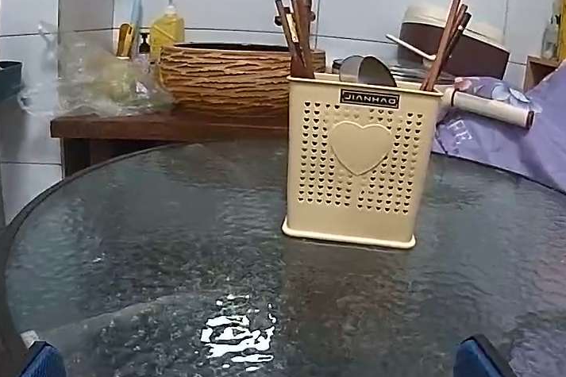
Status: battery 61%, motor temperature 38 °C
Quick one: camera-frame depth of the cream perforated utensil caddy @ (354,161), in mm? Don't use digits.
four hundred forty-four millimetres
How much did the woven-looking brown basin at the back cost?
I can't tell its price from a photo.
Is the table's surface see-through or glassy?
Yes, it looks like glass.
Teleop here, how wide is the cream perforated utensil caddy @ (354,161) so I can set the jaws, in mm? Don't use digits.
one hundred thirty-one millimetres
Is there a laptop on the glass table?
No, there isn't.
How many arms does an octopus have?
An octopus has eight arms.
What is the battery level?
61%
